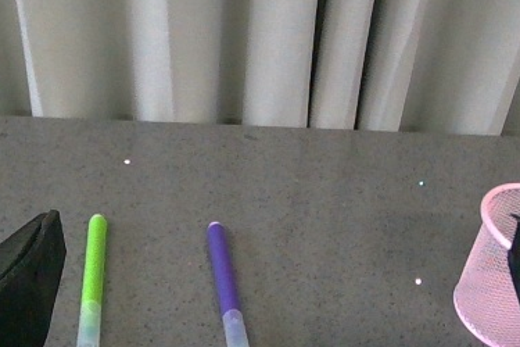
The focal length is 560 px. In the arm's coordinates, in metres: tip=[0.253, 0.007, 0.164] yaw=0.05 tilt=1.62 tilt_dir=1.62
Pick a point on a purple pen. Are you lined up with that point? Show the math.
Purple pen: at (223, 276)
Where the gripper would land if it went straight down: below the picture
Offset right in the picture ≈ -0.006 m
Offset up in the picture ≈ 0.257 m
Picture right, in the arm's axes = (cos(yaw), sin(yaw)) = (cos(0.05), sin(0.05)) = (0.999, 0.050)
Picture up, in the arm's axes = (-sin(yaw), cos(yaw)) = (-0.050, 0.999)
Move = offset right * picture right + offset up * picture up = -0.006 * (0.999, 0.050) + 0.257 * (-0.050, 0.999) = (-0.019, 0.256) m
Goal = tip + move = (0.253, 0.007) + (-0.019, 0.256) = (0.234, 0.263) m
Distance to move = sqrt((-0.019)^2 + 0.256^2) = 0.257 m
Lined up (within 0.02 m)? 0.257 >= 0.02, so no
